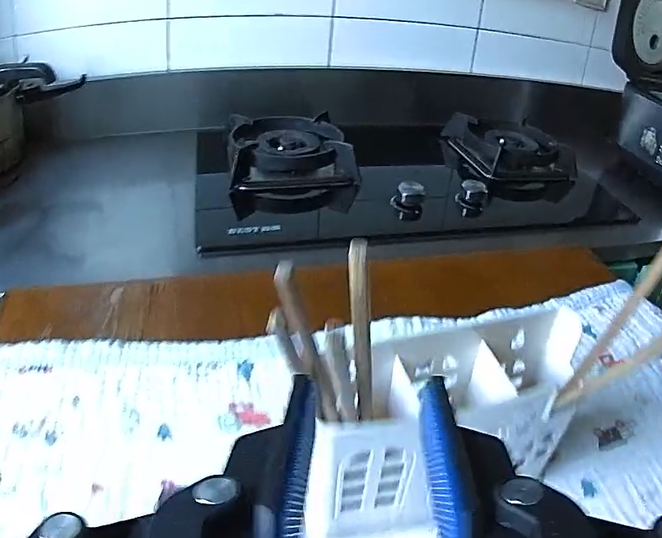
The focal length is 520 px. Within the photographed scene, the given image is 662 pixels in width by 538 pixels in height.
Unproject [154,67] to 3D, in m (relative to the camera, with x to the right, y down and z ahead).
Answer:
(-0.357, -0.397, 0.939)

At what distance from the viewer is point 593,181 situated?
0.93 metres

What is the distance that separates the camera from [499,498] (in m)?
0.08

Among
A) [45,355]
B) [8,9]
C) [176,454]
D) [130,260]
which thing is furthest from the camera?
[8,9]

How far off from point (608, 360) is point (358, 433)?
14.54 inches

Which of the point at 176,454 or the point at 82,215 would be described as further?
the point at 82,215

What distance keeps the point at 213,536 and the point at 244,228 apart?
646mm

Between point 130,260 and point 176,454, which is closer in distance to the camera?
point 176,454

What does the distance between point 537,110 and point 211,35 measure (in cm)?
76.9

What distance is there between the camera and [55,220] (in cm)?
69.7

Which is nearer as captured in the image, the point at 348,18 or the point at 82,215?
the point at 82,215

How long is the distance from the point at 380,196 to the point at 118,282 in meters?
0.42

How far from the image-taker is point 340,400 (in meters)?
0.24

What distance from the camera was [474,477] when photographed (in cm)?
8.5

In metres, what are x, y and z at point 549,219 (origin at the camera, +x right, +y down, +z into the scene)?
(0.354, -0.080, 0.790)

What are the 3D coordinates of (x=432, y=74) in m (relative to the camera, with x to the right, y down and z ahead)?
(0.214, -0.417, 1.047)

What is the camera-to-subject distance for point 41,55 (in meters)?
0.86

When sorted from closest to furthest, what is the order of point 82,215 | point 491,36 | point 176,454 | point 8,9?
point 176,454
point 82,215
point 8,9
point 491,36

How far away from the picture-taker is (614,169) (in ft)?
3.29

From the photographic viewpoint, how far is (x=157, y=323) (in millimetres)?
517

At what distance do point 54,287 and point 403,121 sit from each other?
80.1cm

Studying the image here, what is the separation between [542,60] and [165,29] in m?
0.85

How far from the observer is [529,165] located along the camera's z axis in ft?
2.94
